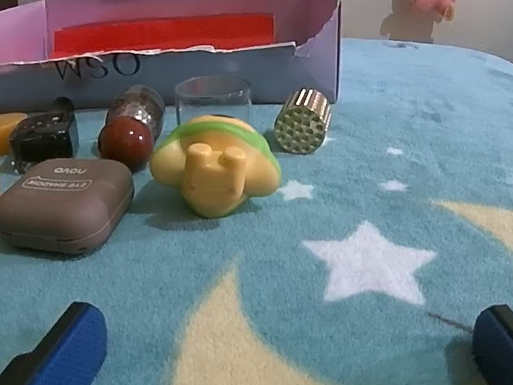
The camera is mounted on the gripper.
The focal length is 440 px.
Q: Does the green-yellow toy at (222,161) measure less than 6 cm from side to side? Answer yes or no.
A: Yes.
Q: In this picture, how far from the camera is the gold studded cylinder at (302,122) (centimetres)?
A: 21.1 cm.
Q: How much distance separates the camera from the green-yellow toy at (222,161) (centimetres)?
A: 14.7 cm.
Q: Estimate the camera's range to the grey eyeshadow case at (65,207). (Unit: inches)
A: 5.4 in.
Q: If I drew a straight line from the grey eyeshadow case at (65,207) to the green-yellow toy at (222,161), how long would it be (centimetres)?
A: 5.6 cm.
